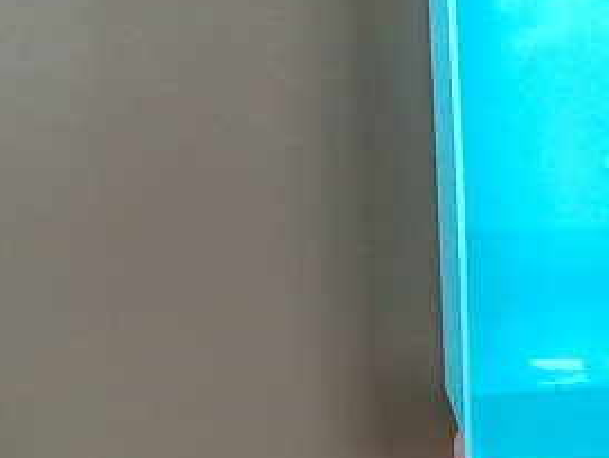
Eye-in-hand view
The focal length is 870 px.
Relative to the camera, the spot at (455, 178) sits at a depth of 48.8 centimetres.
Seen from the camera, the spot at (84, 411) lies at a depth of 58.3 centimetres.
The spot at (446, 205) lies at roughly 52.8 centimetres from the camera.
